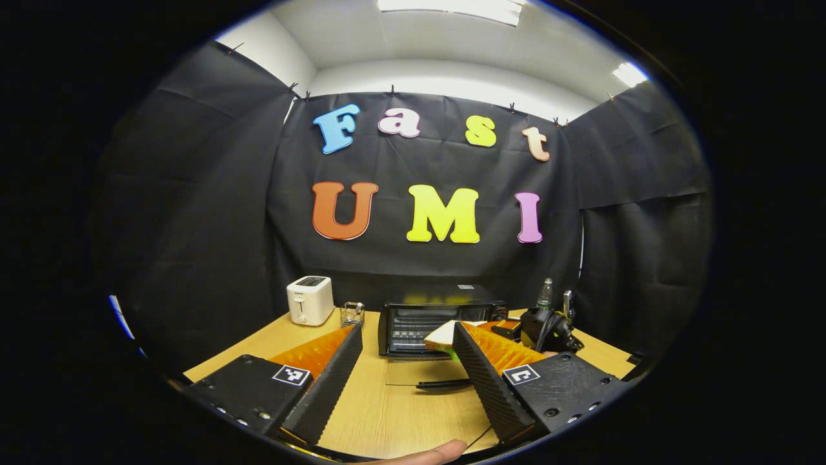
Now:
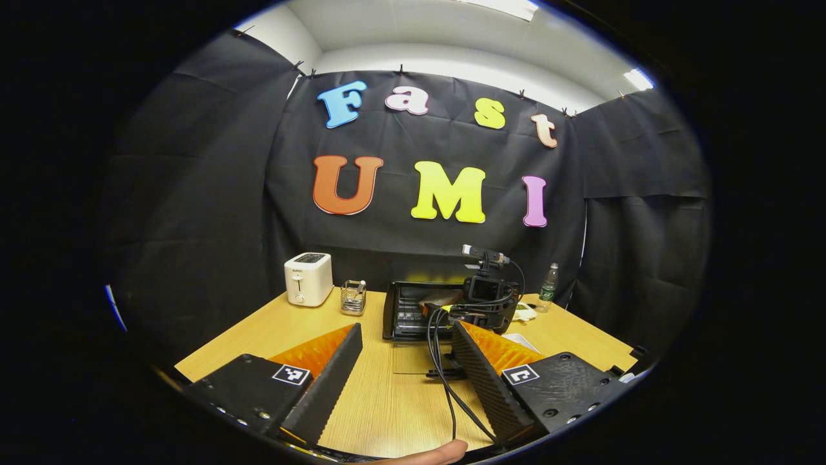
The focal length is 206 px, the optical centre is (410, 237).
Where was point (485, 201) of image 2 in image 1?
[479, 221]
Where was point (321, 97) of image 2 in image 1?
[317, 121]
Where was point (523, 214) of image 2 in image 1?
[517, 231]
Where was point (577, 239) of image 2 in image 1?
[575, 251]
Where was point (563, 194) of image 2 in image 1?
[558, 207]
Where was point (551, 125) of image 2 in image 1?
[542, 137]
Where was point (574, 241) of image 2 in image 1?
[570, 253]
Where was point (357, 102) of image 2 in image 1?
[351, 126]
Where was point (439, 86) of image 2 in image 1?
[430, 106]
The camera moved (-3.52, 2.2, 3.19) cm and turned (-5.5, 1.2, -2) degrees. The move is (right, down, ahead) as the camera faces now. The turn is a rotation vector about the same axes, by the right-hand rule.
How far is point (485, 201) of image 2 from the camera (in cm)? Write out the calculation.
In image 1: (479, 221)
Lens distortion: small
Without the rotation = (479, 221) rotated by (5.5, -1.2, 2) degrees = (476, 203)
Parallax in x = 476 − 485 = -9 px, too small to triangulate
Depth ≈ 85.9 cm
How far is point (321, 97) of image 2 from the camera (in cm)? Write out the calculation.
In image 1: (317, 121)
Lens distortion: too large to triangulate
Depth ≈ 75.8 cm
